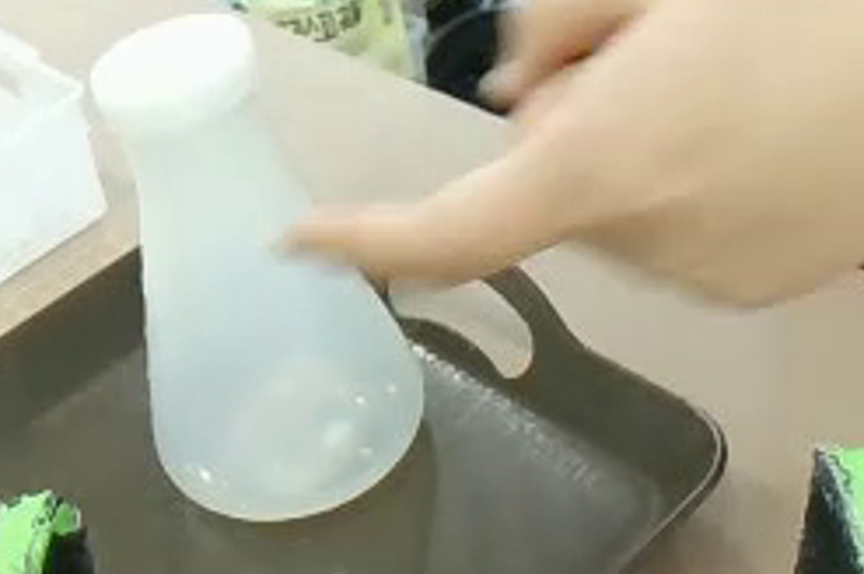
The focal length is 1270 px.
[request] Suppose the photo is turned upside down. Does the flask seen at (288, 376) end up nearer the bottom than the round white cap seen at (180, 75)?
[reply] no
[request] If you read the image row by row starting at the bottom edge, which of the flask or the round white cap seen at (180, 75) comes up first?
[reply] the flask
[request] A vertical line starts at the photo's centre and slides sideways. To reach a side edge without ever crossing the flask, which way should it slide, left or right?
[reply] right
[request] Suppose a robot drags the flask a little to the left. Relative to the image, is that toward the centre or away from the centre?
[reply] away from the centre
